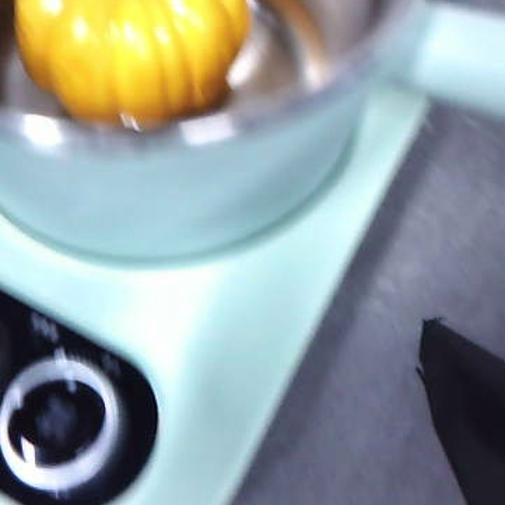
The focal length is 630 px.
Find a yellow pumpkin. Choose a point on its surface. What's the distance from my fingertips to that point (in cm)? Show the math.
Where the fingertips would meet: at (217, 343), depth ≈ 12.3 cm
Yellow pumpkin: at (132, 6), depth ≈ 19.9 cm
Forward = object depth - fingertip depth = 19.9 - 12.3 = 7.6 cm
Right of the fingertips ≈ -2.6 cm
Down from the fingertips ≈ -8.9 cm
Distance = sqrt(forward^2 + right^2 + down^2) = sqrt(7.6^2 + (-2.6)^2 + (-8.9)^2) = 12.0 cm
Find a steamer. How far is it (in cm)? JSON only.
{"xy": [174, 188], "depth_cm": 15.9}
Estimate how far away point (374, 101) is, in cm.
24.2
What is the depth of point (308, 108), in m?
0.145
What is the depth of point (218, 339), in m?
0.202
